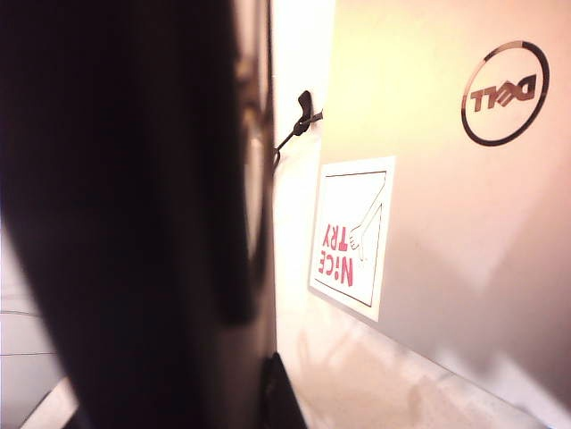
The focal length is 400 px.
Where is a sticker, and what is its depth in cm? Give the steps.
Position in the image: (355, 188)
Endpoints: (343, 303), (358, 161)
Size in the image = √((358 - 343)² + (303 - 161)²) = 143 px
Physical size ≈ 9.0 cm
Distance = focal length × physical size / size in the image = 400 × 9.0 / 143 = 25.2 cm
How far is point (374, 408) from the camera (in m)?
0.25
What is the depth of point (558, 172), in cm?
13.6
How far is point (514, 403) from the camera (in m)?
0.14
